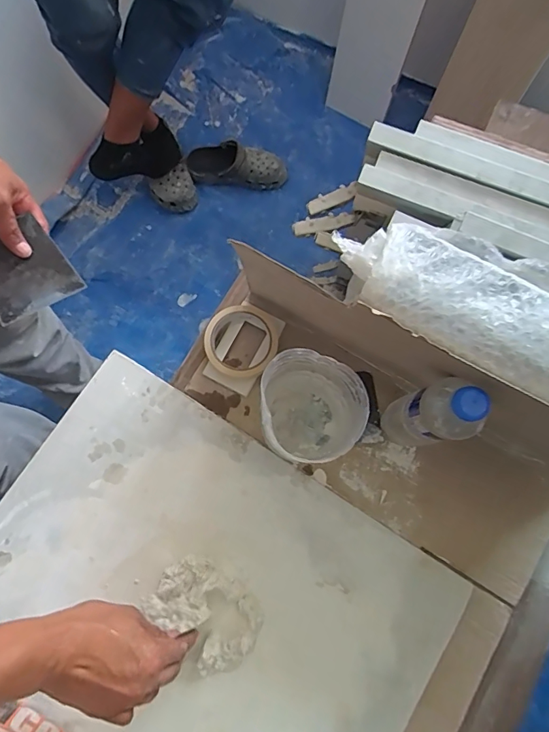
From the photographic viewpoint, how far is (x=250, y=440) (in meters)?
0.604

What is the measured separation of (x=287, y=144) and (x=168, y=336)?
2.313ft

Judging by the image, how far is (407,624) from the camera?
0.545m

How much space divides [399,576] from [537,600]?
18.4 cm

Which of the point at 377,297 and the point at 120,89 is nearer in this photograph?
the point at 377,297

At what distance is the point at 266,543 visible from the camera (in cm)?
57.6

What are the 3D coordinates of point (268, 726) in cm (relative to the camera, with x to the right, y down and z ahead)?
(-0.7, 42.5, 53.0)

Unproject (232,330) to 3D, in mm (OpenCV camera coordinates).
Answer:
(-61, -51, 646)

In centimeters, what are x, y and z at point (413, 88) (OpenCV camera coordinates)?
(41.2, -82.4, 133.5)

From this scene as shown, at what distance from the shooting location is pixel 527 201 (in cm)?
45.0

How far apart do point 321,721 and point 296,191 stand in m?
1.204

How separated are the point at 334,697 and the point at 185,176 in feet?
3.941

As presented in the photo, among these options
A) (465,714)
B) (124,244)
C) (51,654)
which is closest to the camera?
(51,654)

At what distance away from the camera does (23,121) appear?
110.6 cm

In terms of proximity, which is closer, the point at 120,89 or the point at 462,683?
the point at 462,683

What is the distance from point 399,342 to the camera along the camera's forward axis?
1.392 feet

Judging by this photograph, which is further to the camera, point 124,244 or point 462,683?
point 124,244

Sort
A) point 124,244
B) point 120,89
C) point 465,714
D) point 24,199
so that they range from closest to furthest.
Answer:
point 24,199
point 465,714
point 120,89
point 124,244

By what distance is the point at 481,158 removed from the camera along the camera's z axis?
45.0 centimetres

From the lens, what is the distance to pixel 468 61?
1154 mm

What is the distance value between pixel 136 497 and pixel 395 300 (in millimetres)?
415

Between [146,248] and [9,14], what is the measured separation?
20.98 inches

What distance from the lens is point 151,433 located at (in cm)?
60.5
